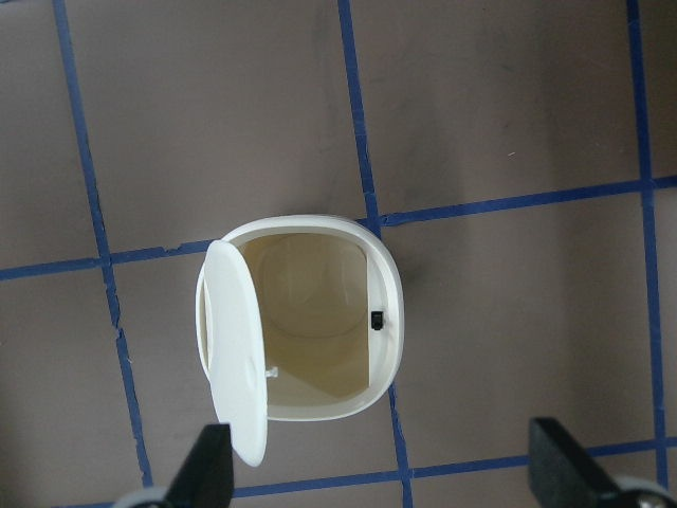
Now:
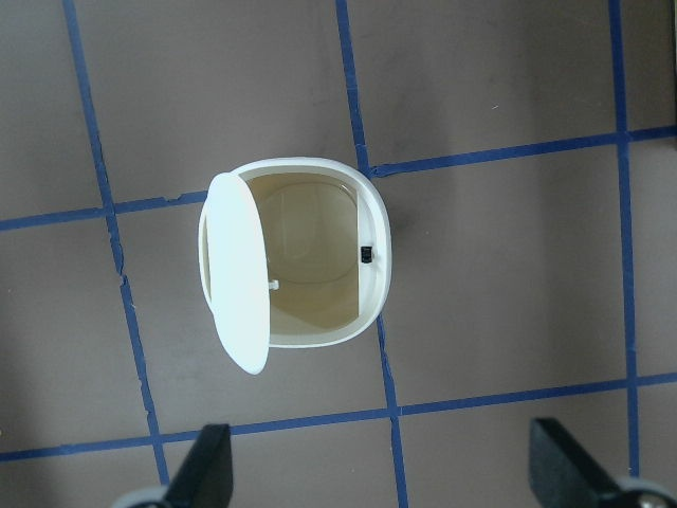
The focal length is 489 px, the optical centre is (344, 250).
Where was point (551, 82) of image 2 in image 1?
[570, 127]
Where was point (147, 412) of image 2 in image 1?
[142, 472]
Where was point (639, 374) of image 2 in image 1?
[667, 434]
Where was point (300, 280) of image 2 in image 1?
[306, 335]
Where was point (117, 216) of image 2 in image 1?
[114, 266]
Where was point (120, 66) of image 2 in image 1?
[119, 111]
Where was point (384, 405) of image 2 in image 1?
[395, 468]
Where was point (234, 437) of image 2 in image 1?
[234, 500]
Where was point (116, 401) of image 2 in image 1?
[110, 461]
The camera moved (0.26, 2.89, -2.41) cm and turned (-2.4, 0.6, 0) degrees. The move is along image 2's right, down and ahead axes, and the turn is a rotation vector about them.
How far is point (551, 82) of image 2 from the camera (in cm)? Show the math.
In image 1: (570, 127)
Lens distortion: small
With the camera's turn undone = (570, 127) rotated by (2.4, -0.6, 0) degrees = (566, 106)
Disparity in y = 106 − 82 = 24 px
Pixels from centre = 106 − 250 = -144 px
Depth = (focal length × move down − pixels from centre × move ahead) ÷ disparity = (489 × 2.89 − (-144) × (-2.41)) ÷ 24 = (1413.21 − 347.04) ÷ 24 = 1066.17 ÷ 24 = 44.4 cm
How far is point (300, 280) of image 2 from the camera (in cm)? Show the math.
In image 1: (306, 335)
Lens distortion: small
With the camera's turn undone = (306, 335) rotated by (2.4, -0.6, 0) degrees = (301, 314)
Disparity in y = 314 − 280 = 34 px
Pixels from centre = 314 − 250 = 64 px
Depth = (focal length × move down − pixels from centre × move ahead) ÷ disparity = (489 × 2.89 − 64 × (-2.41)) ÷ 34 = (1413.21 − (-154.24)) ÷ 34 = 1567.45 ÷ 34 = 46.1 cm
